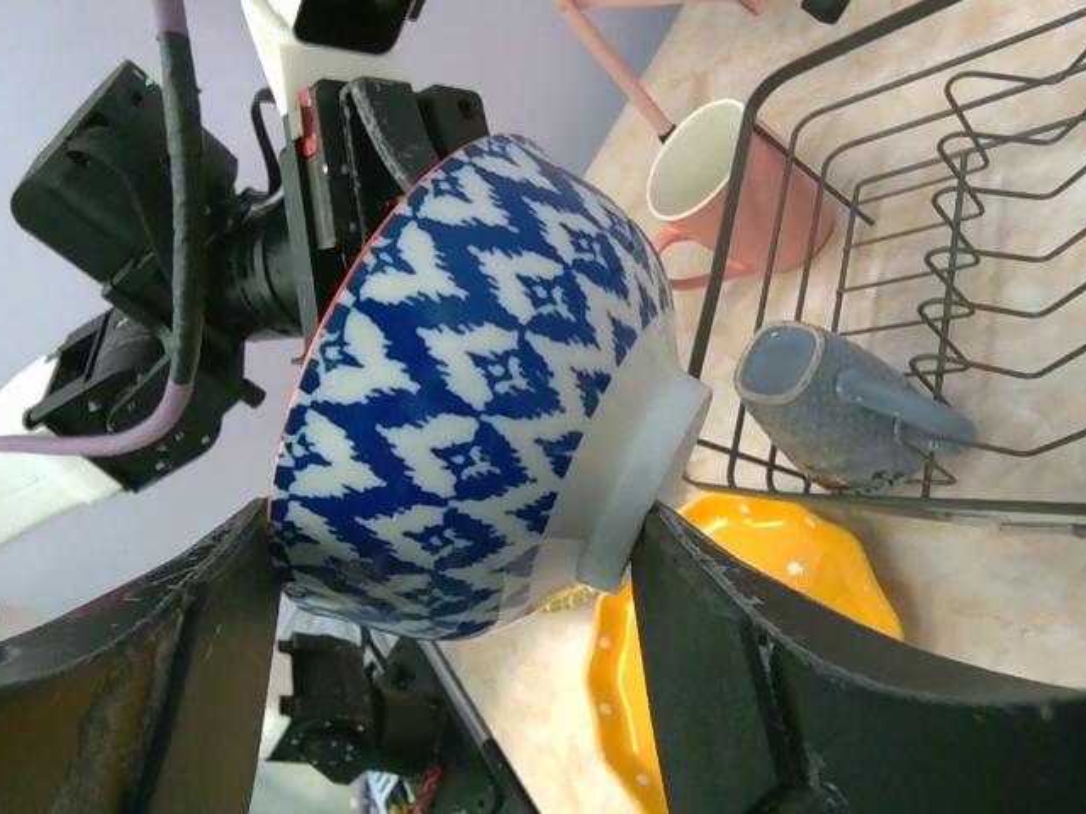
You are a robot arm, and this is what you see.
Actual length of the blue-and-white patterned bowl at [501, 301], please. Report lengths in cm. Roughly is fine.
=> I'd put the blue-and-white patterned bowl at [501, 301] at 9 centimeters.
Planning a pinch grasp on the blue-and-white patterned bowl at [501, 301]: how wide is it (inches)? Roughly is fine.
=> roughly 2 inches
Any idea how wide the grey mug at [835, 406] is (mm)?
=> Approximately 67 millimeters.
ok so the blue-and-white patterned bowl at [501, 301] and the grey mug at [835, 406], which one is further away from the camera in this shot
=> It would be the grey mug.
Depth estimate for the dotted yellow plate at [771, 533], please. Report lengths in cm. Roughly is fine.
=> Approximately 42 centimeters.
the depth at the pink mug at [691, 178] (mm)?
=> About 481 millimeters.
